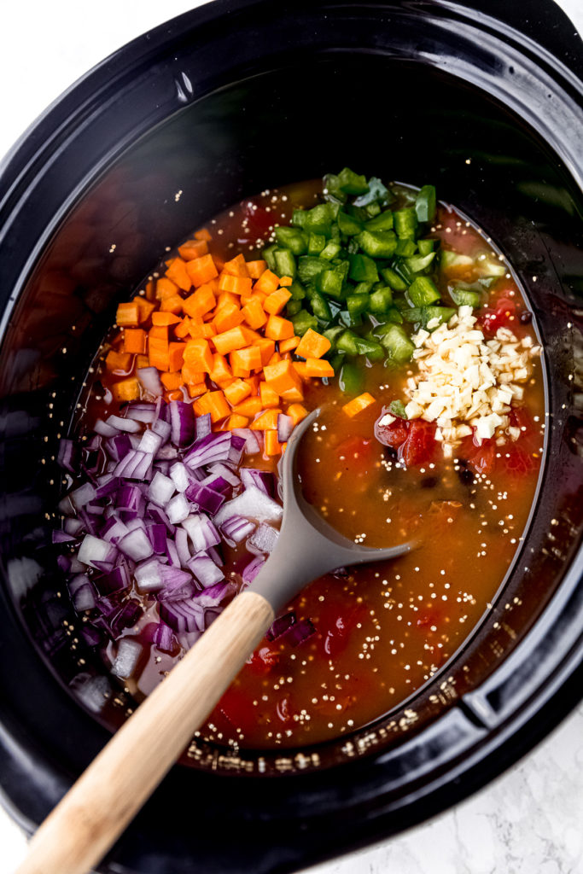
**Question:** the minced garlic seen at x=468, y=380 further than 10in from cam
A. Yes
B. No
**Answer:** A.

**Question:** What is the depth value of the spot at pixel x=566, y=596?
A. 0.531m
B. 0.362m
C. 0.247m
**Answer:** B.

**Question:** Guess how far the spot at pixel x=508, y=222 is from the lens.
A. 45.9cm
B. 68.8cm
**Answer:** A.

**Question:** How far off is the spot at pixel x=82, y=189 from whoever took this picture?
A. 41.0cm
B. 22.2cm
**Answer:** A.

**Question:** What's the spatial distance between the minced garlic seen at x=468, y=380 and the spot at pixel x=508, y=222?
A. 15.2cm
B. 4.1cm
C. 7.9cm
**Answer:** C.

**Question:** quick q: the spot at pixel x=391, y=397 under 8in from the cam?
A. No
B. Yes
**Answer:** A.

